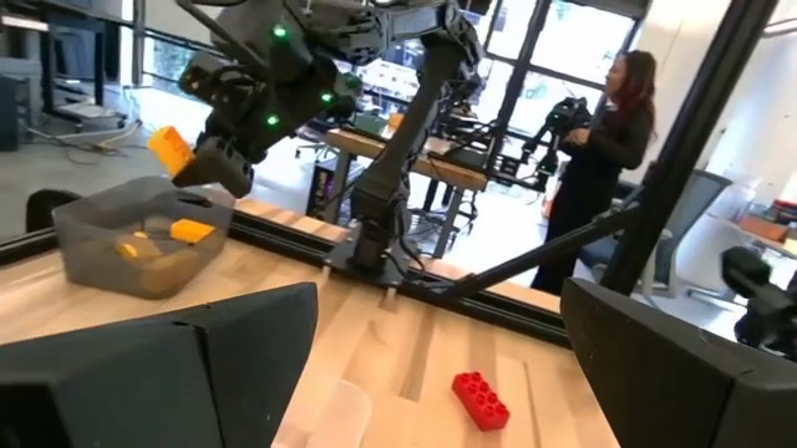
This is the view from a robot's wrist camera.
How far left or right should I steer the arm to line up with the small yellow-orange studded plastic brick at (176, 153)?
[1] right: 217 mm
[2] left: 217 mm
2
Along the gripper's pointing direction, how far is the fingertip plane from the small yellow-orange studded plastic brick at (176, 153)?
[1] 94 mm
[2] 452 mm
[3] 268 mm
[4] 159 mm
3
